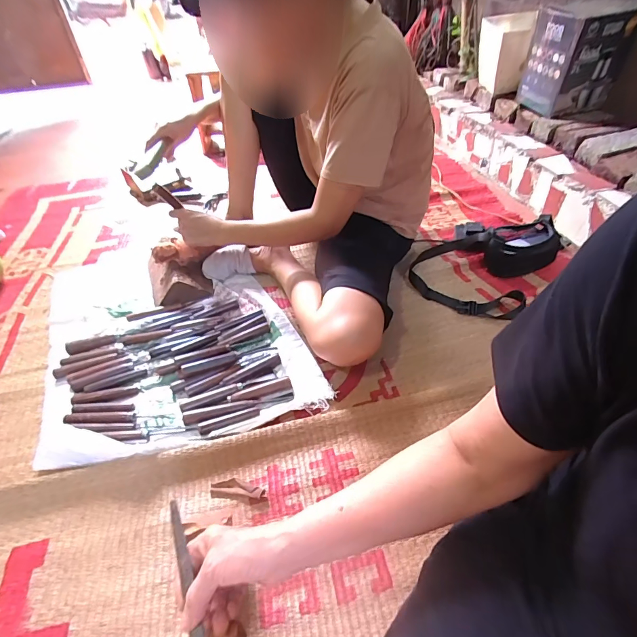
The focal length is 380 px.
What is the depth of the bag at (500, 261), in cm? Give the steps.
Opposite edges: (408, 274), (555, 259)
Real size ≈ 35.1 cm
Size in the image = sqrt((555 - 408)^2 + (274 - 259)^2) = 148 px
Depth = focal length * real size / size in the image = 380 * 35.1 / 148 = 90.1 cm
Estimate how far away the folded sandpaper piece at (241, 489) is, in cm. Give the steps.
Opposite edges: (210, 486), (265, 490)
Real size ≈ 8.3 cm
Size in the image = sqrt((265 - 210)^2 + (490 - 486)^2) = 55 px
Depth = focal length * real size / size in the image = 380 * 8.3 / 55 = 57.3 cm
